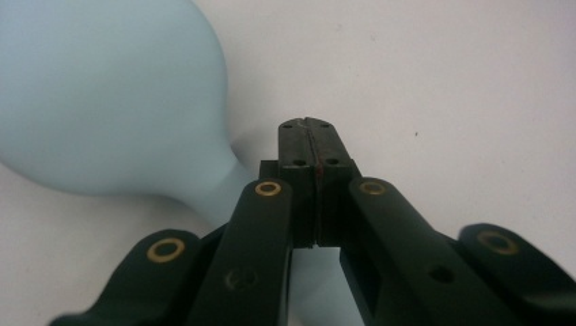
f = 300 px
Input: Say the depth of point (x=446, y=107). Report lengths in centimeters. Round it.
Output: 14
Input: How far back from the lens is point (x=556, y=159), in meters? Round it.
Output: 0.15
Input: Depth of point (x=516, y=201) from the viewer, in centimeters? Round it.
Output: 14
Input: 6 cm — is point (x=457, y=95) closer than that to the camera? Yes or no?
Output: no
